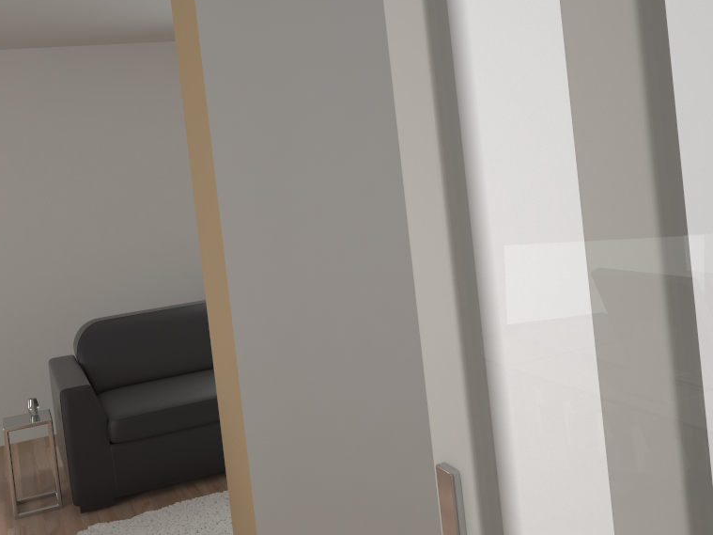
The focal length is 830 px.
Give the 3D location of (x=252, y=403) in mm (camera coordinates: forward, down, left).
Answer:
(2034, 328, 254)

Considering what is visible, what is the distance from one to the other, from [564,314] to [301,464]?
122 cm

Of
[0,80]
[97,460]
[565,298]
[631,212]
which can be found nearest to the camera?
[631,212]

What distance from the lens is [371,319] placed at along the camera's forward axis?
2150 millimetres

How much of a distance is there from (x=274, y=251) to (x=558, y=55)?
1182 millimetres

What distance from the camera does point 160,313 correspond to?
505 cm

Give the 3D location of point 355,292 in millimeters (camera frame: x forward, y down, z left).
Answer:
(2128, 63, 3)

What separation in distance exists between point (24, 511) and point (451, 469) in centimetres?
373

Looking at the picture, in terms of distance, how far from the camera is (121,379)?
478 centimetres

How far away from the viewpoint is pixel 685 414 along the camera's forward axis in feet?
2.86

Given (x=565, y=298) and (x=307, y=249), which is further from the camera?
(x=307, y=249)

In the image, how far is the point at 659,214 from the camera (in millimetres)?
854

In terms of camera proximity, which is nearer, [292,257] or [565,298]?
[565,298]

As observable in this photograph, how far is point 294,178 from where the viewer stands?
2.04 m

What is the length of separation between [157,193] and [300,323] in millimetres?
4034

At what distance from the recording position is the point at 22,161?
545 cm

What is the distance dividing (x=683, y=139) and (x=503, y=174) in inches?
12.2

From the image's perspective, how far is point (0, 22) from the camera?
450cm

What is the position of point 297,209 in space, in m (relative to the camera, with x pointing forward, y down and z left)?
(2.05, -0.15, 0.15)

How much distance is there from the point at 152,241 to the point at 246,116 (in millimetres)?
4058

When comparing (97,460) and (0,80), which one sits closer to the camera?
(97,460)

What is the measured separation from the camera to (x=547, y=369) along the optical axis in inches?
42.4

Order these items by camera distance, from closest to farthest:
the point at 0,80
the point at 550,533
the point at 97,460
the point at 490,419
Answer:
the point at 550,533 → the point at 490,419 → the point at 97,460 → the point at 0,80
